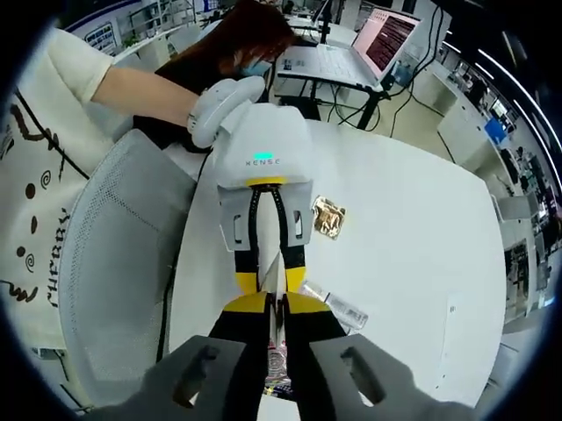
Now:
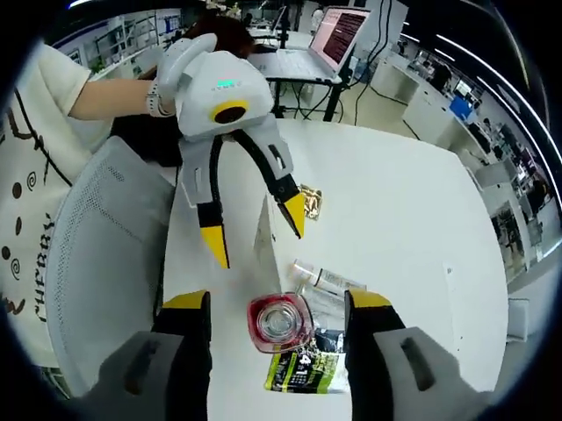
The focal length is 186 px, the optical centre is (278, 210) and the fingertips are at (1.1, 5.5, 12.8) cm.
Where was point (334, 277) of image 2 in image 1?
[339, 303]
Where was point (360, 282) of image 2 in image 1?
[363, 311]
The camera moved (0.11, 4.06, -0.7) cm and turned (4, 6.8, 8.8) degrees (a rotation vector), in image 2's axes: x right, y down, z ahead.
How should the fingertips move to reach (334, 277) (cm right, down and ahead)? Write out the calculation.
In image 1: (339, 303)
Lens distortion: too large to triangulate
Depth ≈ 24.4 cm
Right of the camera ≈ 7.9 cm
Down from the camera ≈ 9.6 cm
Offset = (right, down, depth) − fingertips = (7.9, 9.6, 24.4) − (1.1, 5.5, 12.8) = (6.8, 4.1, 11.6) cm
Would the fingertips close on that exact spot? no
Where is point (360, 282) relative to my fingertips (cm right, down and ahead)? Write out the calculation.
In image 1: (363, 311)
Lens distortion: too large to triangulate
Depth ≈ 26.9 cm
Right of the camera ≈ 13.6 cm
Down from the camera ≈ 12.0 cm
Offset = (right, down, depth) − fingertips = (13.6, 12.0, 26.9) − (1.1, 5.5, 12.8) = (12.5, 6.5, 14.1) cm
Would the fingertips close on that exact spot? no
